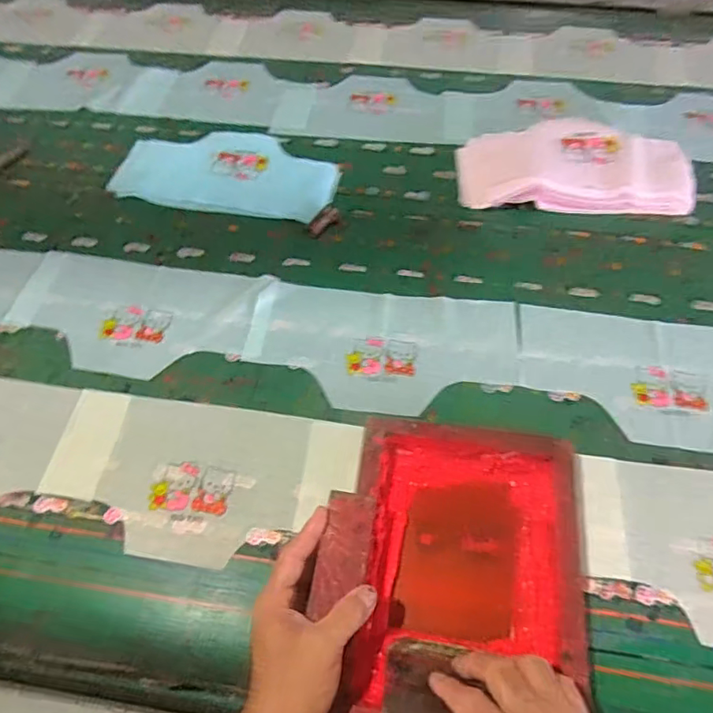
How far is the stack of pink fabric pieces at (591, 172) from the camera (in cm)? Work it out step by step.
Edge pixels: (455, 163), (692, 168)
Real span ≈ 34.9 cm
Apparent span = √((692 - 455)² + (168 - 163)²) = 237 px
Focal length ≈ 520 px
Depth = focal length · real span / apparent span = 520 · 34.9 / 237 = 76.6 cm
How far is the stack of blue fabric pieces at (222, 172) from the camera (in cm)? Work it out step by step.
Edge pixels: (123, 160), (338, 185)
Real span ≈ 33.0 cm
Apparent span = √((338 - 123)² + (185 - 160)²) = 216 px
Depth = focal length · real span / apparent span = 520 · 33.0 / 216 = 79.4 cm
